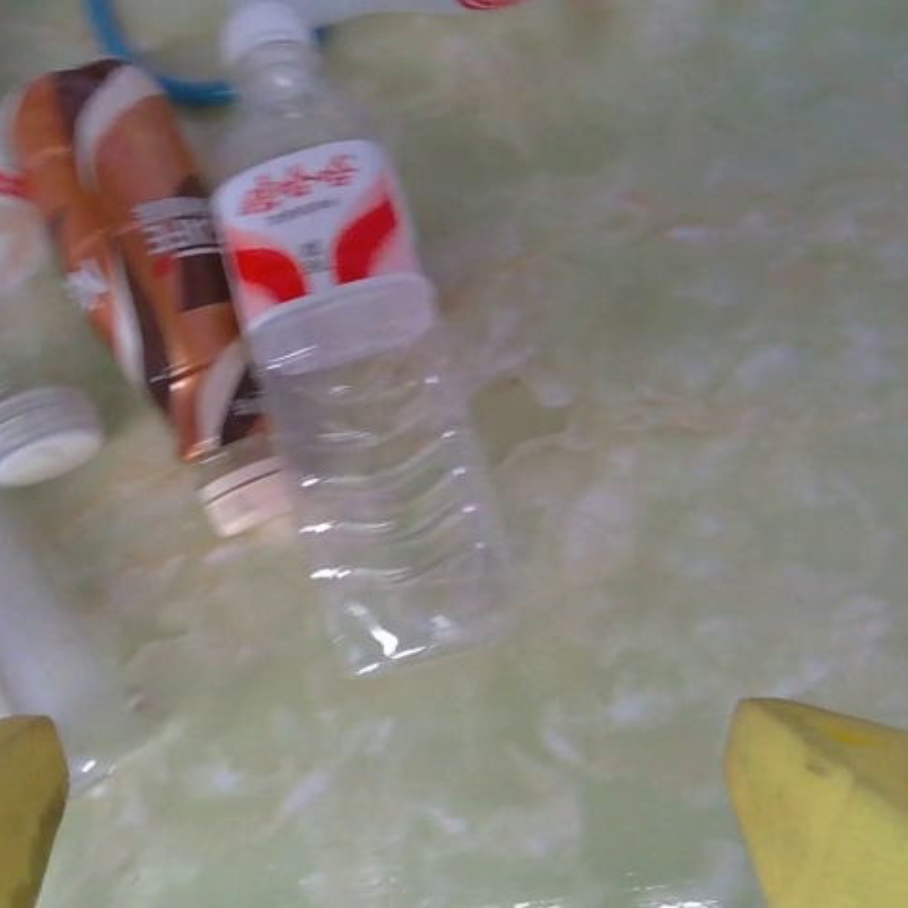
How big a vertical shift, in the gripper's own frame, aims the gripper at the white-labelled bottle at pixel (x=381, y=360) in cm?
up by 0.6cm
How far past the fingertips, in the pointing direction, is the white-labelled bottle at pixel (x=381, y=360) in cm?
about 14.2cm
